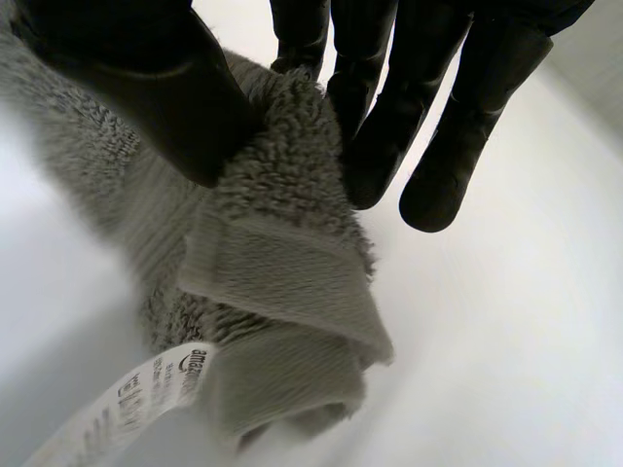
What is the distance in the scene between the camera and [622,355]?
306 millimetres

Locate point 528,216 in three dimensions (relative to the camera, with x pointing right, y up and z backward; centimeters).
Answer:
(19.7, 1.2, -34.2)

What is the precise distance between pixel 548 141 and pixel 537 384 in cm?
31.1

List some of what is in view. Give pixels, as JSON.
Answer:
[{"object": "tag", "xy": [127, 398]}]

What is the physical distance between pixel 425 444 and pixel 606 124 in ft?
1.892

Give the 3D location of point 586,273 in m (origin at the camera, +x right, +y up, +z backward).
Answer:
(0.248, -0.039, -0.339)

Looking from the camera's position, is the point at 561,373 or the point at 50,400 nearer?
the point at 50,400

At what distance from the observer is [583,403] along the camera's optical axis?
0.264 meters

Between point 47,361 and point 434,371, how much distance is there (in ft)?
0.645

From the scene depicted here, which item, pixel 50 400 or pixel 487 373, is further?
pixel 487 373

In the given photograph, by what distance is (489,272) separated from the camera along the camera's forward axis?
11.11 inches

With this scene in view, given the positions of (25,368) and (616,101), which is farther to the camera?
(616,101)

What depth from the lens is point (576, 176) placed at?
432mm

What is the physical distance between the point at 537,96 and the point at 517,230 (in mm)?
289

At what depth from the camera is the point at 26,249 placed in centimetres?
16.6

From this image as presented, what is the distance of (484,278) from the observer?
27.7 cm

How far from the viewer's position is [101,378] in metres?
0.158

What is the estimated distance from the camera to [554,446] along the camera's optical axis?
0.781 ft
